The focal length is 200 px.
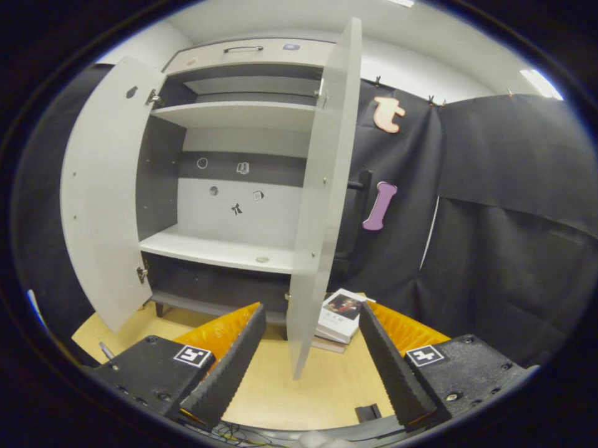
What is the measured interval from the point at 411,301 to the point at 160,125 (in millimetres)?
1622

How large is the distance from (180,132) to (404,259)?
133.2 cm

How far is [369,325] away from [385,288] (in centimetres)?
118.5

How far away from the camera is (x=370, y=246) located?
3.483 ft

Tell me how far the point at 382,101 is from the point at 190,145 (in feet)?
3.39

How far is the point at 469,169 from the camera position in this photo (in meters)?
0.71

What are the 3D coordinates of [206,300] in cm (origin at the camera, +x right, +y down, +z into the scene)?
(-32.3, 29.5, 59.0)

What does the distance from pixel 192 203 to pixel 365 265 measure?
96.5cm

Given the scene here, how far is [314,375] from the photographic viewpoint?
17.89 inches

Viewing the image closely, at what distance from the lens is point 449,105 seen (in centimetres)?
74.7

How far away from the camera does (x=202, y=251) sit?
517 millimetres

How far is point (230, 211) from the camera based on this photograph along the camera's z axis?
0.71m

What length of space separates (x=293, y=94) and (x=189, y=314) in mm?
1030

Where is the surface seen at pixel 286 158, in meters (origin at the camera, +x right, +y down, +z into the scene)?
(-0.045, -0.265, 0.675)

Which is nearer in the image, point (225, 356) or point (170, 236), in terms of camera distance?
point (225, 356)

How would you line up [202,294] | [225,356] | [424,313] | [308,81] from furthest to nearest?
[424,313] > [202,294] > [308,81] > [225,356]

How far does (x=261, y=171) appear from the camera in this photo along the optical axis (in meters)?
0.68

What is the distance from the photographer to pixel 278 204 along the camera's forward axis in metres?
0.72

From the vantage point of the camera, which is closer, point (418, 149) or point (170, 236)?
point (170, 236)

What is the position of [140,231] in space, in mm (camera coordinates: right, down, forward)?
(-460, 19, 441)

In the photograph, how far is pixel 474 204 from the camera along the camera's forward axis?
696 mm

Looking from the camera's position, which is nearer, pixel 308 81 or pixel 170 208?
pixel 308 81

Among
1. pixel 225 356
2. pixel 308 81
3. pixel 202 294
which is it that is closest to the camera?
pixel 225 356
